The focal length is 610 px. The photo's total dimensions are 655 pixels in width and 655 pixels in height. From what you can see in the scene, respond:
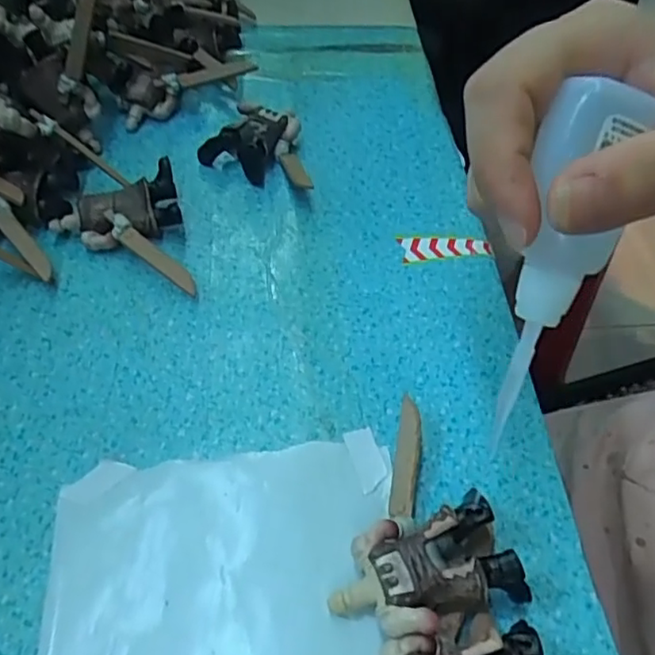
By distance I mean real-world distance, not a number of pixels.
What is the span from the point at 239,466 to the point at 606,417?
27.4cm

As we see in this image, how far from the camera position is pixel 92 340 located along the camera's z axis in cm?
26.1

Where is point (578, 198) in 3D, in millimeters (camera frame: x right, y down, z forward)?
(61, -32, 150)

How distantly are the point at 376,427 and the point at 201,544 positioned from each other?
7.9 centimetres

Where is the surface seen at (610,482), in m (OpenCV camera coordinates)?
(0.172, 0.094, 0.374)

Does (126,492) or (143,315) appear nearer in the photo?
(126,492)

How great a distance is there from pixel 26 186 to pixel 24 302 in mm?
58

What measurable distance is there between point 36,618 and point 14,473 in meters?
0.053

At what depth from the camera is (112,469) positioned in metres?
0.227

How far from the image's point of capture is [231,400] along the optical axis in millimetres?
248

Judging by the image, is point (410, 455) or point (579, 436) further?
point (579, 436)

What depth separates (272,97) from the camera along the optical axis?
1.215ft

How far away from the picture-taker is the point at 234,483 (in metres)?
0.224

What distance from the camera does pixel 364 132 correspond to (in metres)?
0.350

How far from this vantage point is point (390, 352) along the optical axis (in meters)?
0.264

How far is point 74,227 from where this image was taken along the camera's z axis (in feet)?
0.949

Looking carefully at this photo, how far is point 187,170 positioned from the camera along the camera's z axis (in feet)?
1.071

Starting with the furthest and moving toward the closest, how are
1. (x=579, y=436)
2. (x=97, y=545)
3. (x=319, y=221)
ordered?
(x=579, y=436), (x=319, y=221), (x=97, y=545)

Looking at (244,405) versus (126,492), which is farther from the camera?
(244,405)

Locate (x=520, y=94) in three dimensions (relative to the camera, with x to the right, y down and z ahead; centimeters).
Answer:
(4.9, -6.0, 15.8)

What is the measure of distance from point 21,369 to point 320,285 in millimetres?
131

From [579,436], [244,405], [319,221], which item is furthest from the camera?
[579,436]

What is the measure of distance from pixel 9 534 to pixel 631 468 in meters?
0.322
